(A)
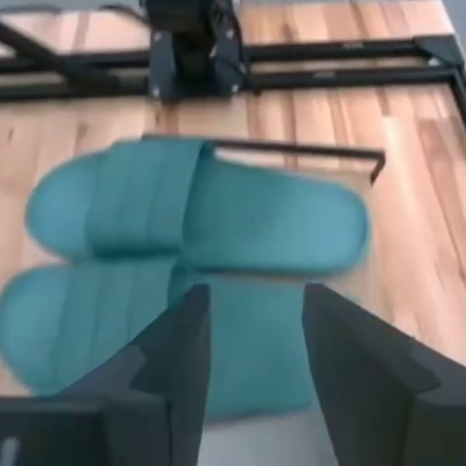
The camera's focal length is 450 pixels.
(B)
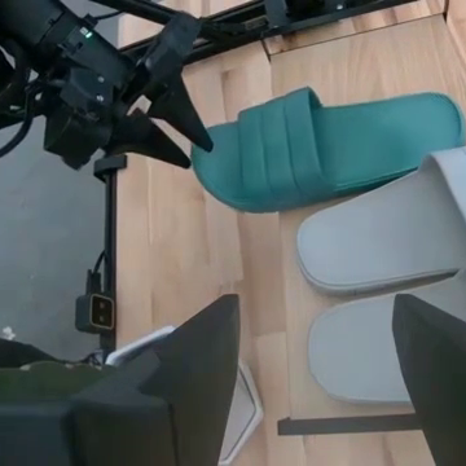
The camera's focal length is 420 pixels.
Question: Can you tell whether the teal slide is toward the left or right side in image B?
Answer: right

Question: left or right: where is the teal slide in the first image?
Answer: left

